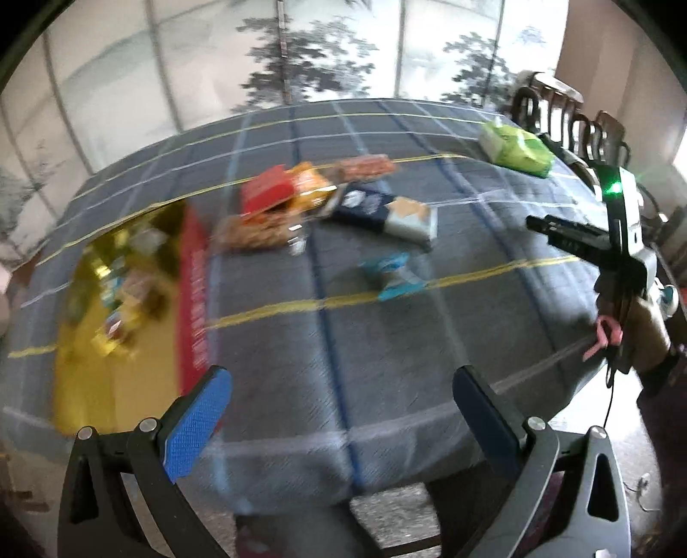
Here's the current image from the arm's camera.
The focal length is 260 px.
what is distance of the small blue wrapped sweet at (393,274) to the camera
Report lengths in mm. Approx. 211 mm.
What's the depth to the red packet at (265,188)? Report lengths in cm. Approx. 26.1 cm.
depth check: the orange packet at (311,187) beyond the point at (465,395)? Yes.
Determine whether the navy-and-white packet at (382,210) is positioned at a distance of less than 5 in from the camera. No.
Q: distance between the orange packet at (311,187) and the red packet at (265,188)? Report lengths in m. Approx. 0.050 m.
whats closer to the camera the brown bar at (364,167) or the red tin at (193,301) The red tin.
